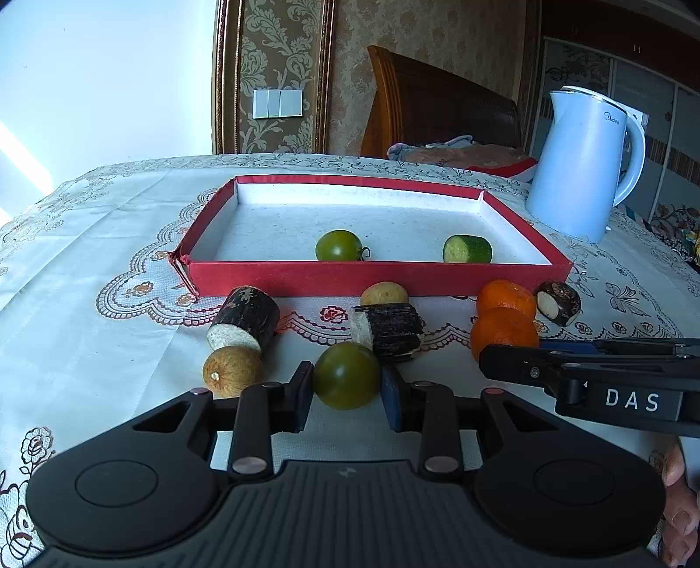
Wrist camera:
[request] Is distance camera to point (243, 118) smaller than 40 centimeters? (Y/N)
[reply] N.
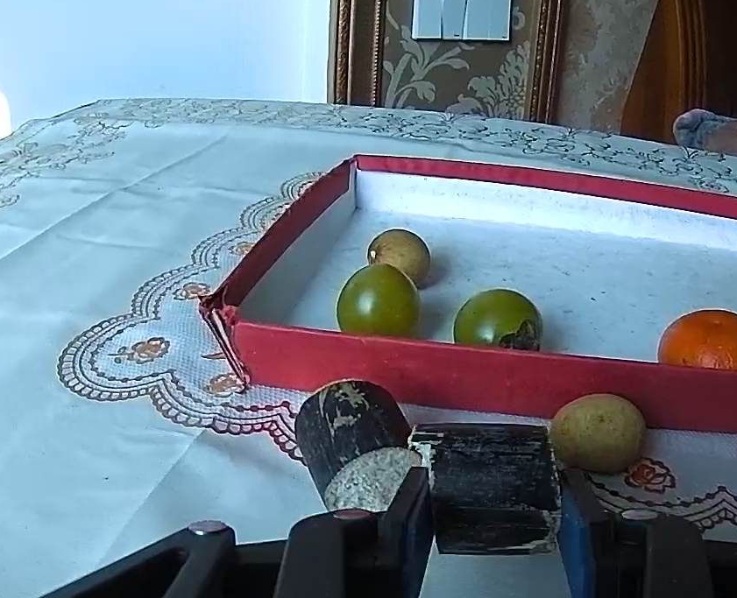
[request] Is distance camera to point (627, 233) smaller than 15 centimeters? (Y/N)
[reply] N.
